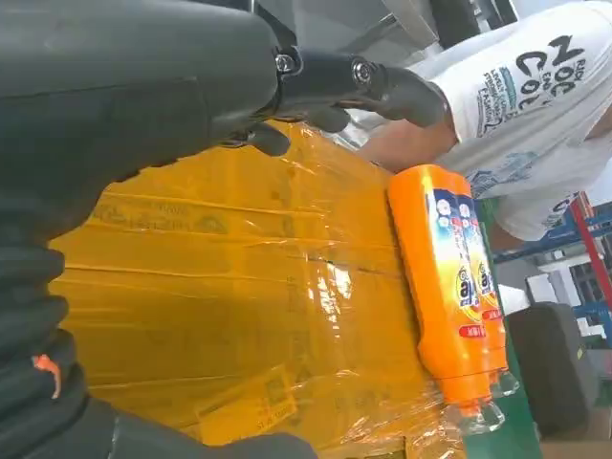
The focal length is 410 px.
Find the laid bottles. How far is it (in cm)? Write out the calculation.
Location: (449, 277)
Edge pixels: (418, 166), (480, 432)
Size in the image = sqrt((480 - 418)^2 + (432 - 166)^2) = 273 px
Actual size: about 29.6 cm
Depth = focal length * actual size / size in the image = 410 * 29.6 / 273 = 44.5 cm
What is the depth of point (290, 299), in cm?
31.8
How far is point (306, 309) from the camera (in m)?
0.330
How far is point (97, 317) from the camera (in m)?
0.202
